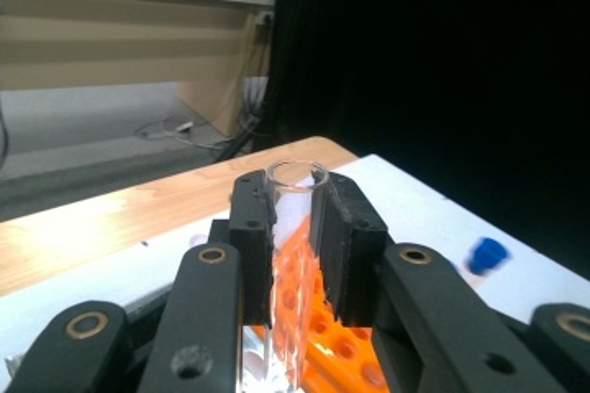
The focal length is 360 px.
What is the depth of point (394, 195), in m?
0.47
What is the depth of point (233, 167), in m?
0.49
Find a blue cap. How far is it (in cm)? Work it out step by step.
Pixel: (490, 252)
Edges: (472, 271), (499, 244)
Size in pixels = √((499 − 472)² + (271 − 244)²) = 38 px
True size ≈ 2.2 cm
Depth = focal length × true size / size in pixels = 360 × 2.2 / 38 = 20.8 cm
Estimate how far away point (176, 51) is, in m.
1.49
